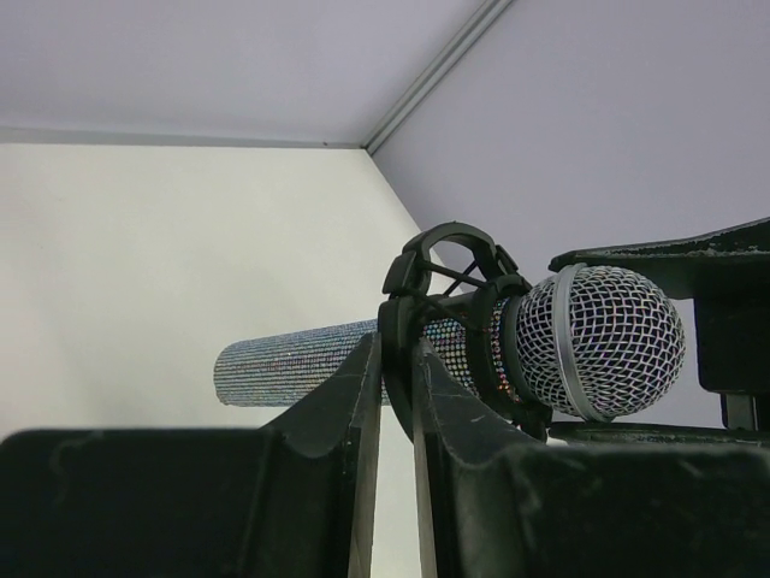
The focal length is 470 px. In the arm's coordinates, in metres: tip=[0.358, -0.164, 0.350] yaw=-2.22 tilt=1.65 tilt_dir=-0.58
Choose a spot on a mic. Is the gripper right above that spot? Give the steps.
Mic: pixel (590, 346)
Where the gripper would land: (394, 350)
Error right in the picture ≈ 0.038 m
Error up in the picture ≈ -0.006 m
Picture right, in the arm's axes = (cos(yaw), sin(yaw)) = (cos(-2.22), sin(-2.22)) = (-0.605, -0.797)
Picture up, in the arm's axes = (-sin(yaw), cos(yaw)) = (0.797, -0.605)
Move = error right * picture right + error up * picture up = 0.038 * (-0.605, -0.797) + (-0.006) * (0.797, -0.605) = (-0.028, -0.027) m
New position = tip + move = (0.358, -0.164) + (-0.028, -0.027) = (0.330, -0.191) m
Distance to move = sqrt((-0.028)^2 + (-0.027)^2) = 0.039 m
Lined up (within 0.02 m)? 0.039 >= 0.02, so no
